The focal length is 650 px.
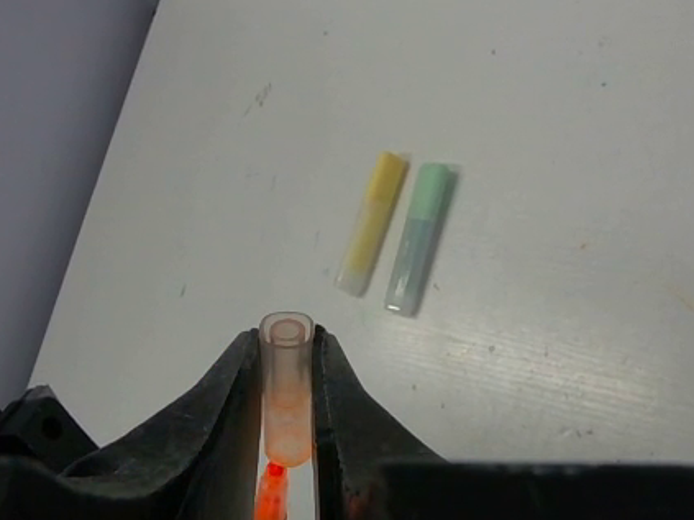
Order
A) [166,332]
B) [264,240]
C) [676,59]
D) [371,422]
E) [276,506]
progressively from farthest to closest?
[166,332]
[264,240]
[676,59]
[276,506]
[371,422]

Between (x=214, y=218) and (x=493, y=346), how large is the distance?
323 mm

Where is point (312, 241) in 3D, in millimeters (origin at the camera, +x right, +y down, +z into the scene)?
(-31, -16, 565)

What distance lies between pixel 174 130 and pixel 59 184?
7.53 inches

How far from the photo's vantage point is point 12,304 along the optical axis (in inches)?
30.14

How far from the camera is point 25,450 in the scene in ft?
0.659

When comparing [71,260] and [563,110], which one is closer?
[563,110]

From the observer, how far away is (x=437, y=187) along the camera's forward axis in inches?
19.51

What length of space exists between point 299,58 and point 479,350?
0.355m

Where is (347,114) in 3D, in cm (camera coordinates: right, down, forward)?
(-0.1, -13.2, 58.8)

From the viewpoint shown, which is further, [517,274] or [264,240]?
[264,240]

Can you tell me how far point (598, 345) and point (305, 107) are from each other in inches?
13.72

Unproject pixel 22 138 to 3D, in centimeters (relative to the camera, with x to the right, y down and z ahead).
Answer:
(-39.3, -14.7, 75.7)

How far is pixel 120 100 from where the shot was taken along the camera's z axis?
0.861 metres

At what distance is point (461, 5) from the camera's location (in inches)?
21.66

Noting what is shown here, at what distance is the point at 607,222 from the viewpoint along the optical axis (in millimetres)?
432

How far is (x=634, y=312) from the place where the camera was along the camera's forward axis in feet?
1.335

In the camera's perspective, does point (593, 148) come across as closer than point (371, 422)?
No

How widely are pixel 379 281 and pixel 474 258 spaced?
80mm

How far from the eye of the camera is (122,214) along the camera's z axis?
739mm

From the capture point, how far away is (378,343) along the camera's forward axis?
0.500m

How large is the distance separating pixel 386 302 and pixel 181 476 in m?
0.436

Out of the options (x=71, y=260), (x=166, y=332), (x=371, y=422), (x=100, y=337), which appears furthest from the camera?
(x=71, y=260)
